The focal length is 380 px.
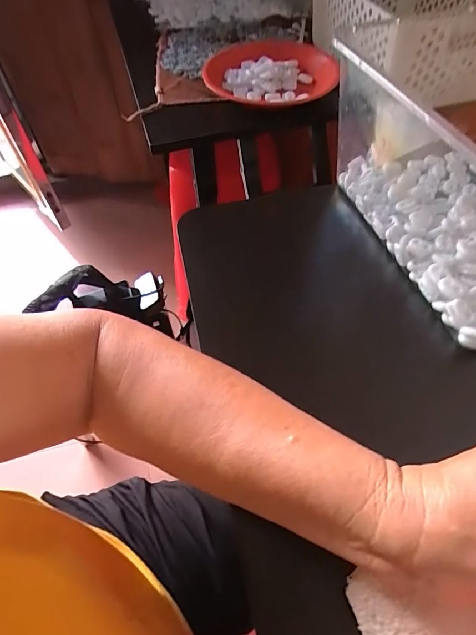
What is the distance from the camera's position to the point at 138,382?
23.9cm

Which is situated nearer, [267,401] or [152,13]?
[267,401]

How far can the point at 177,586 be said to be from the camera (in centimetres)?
37.8

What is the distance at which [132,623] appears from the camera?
23.9cm

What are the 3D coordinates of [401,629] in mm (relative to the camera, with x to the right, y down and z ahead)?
(82, 157, 193)

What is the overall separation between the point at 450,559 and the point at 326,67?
61.9 cm

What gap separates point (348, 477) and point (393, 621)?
82 millimetres

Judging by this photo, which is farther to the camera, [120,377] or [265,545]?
[265,545]

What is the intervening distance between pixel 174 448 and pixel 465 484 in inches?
5.85

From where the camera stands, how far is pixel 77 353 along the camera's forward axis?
245 millimetres

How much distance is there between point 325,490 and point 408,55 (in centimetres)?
51.4

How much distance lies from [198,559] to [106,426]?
0.733 ft

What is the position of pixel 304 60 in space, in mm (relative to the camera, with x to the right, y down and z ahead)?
(104, -399, 597)

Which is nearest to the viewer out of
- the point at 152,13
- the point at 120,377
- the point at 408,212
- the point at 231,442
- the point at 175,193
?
the point at 231,442

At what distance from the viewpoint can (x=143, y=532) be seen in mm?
395

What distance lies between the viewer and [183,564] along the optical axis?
0.389 meters

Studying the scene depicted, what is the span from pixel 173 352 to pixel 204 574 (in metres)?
0.271

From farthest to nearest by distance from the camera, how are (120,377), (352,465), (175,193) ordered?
1. (175,193)
2. (120,377)
3. (352,465)

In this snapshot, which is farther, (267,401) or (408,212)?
(408,212)

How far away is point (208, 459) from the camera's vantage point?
0.709 feet

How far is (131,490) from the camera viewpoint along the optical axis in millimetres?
441

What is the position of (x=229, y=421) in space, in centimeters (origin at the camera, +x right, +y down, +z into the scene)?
(-0.5, 5.9, 21.8)

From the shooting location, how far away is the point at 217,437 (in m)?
0.216
